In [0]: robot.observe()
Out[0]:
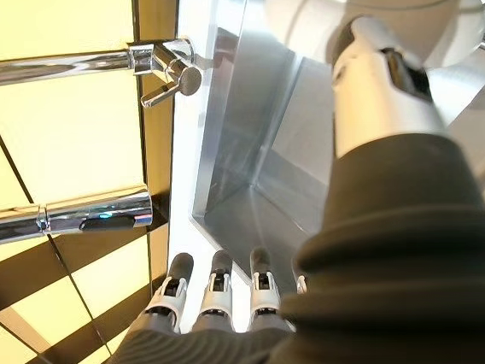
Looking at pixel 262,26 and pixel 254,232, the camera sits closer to pixel 262,26.
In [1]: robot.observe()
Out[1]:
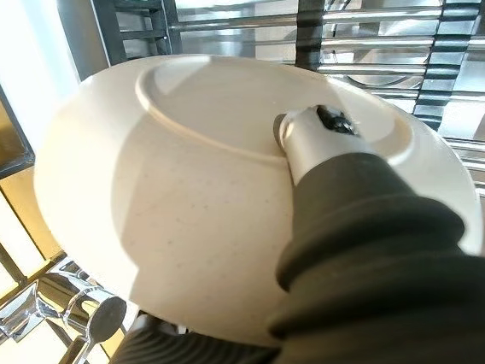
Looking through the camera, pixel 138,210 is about 82 mm away.
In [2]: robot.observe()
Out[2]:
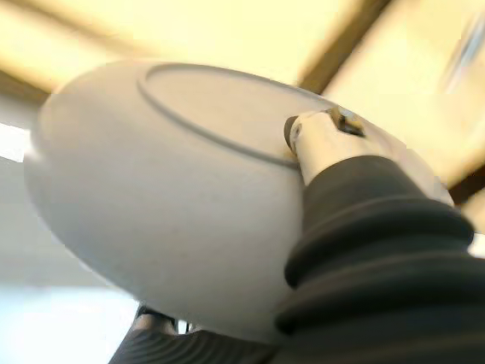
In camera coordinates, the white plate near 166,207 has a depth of 76 mm.
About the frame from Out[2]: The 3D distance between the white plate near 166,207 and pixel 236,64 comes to 422 mm.
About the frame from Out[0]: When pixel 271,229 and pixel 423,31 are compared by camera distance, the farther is pixel 271,229.
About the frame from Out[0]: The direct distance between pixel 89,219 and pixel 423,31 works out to 288 mm.
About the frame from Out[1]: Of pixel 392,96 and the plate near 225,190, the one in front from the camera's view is the plate near 225,190.
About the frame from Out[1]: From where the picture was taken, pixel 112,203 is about 84 mm away.
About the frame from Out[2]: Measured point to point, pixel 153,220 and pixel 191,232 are 12 mm apart.
